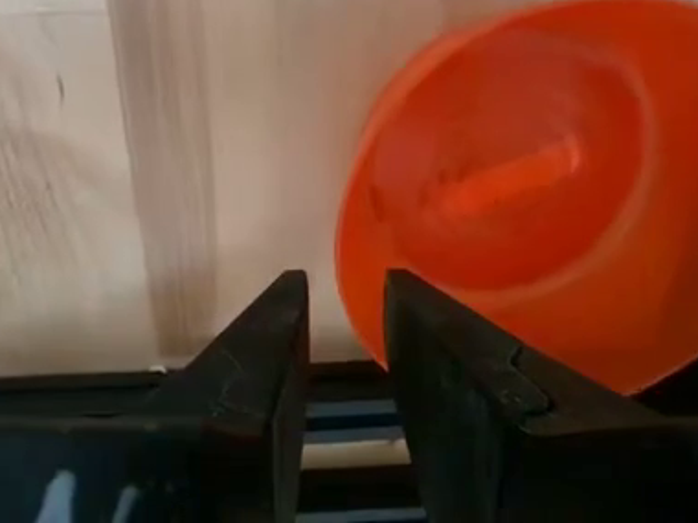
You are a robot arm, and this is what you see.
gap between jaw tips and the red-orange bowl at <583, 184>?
It's 127 millimetres.
